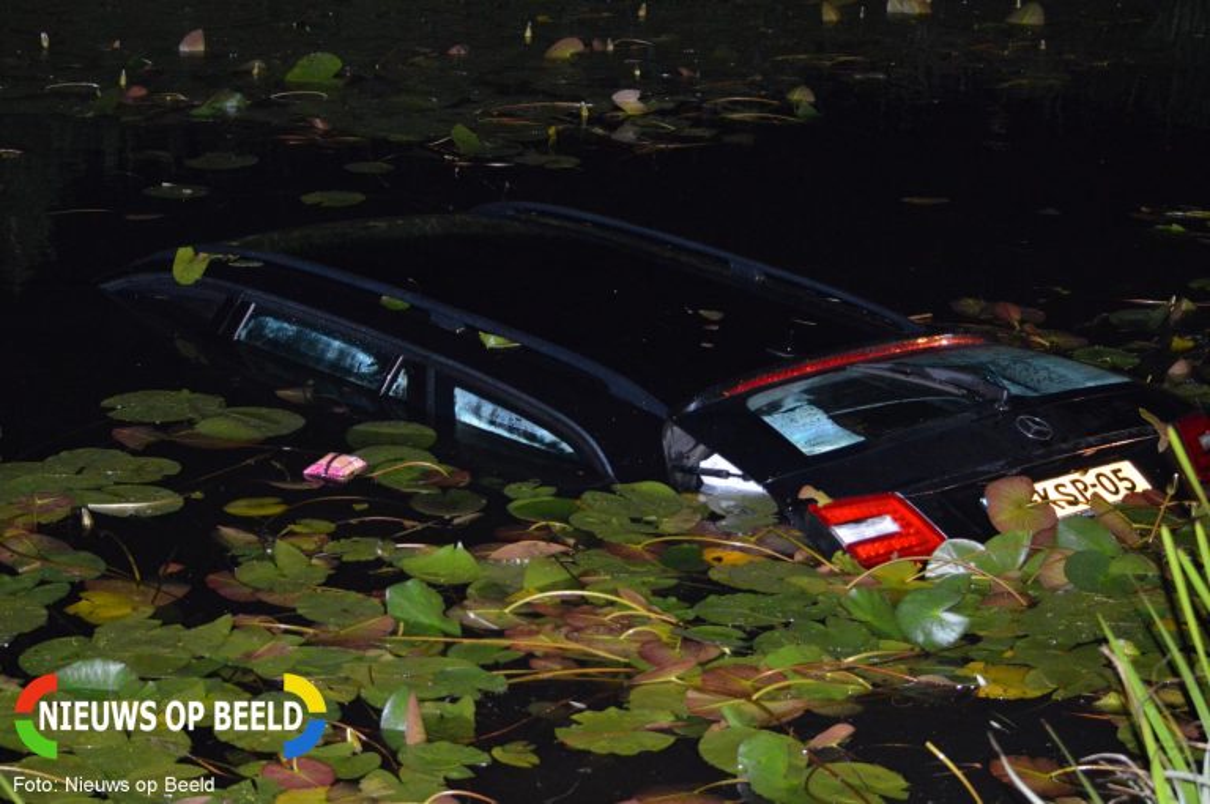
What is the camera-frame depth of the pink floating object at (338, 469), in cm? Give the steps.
Edges: (306, 467), (365, 470)
Physical size across the view ~ 16.4 cm
Size in pixels = sqrt((365 - 306)**2 + (470 - 467)**2) = 59 px
Focal length ~ 3240 px
Distance = focal length * physical size / size in pixels = 3240 * 16.4 / 59 = 900.6 cm
